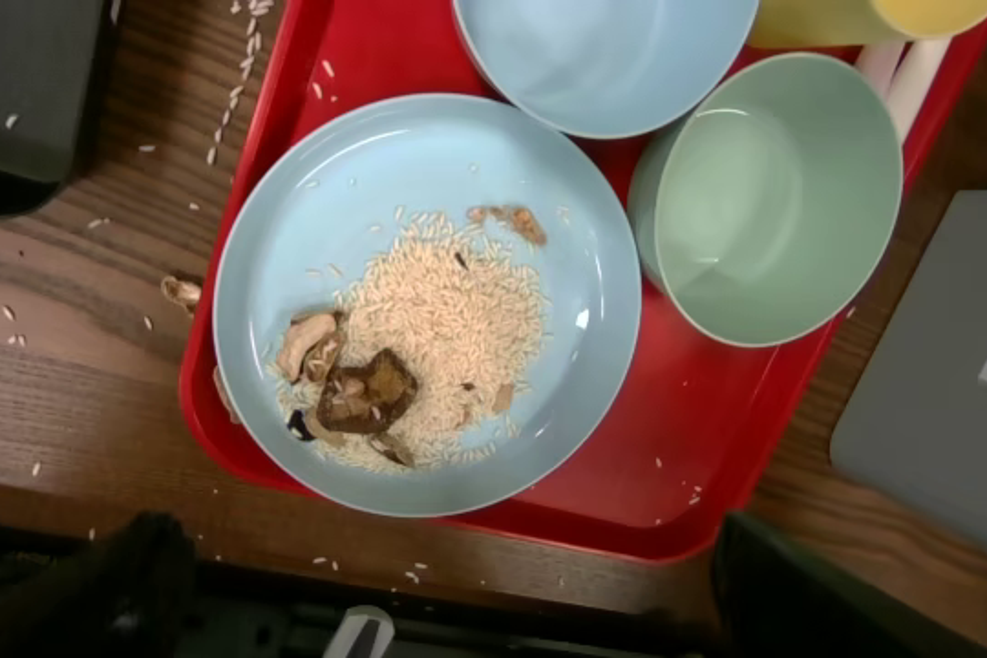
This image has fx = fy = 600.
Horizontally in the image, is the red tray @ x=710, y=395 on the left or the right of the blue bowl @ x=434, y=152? right
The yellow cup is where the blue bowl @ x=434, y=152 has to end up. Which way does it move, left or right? right
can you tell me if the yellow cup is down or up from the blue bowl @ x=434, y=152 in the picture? up
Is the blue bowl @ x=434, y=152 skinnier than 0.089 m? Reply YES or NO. NO
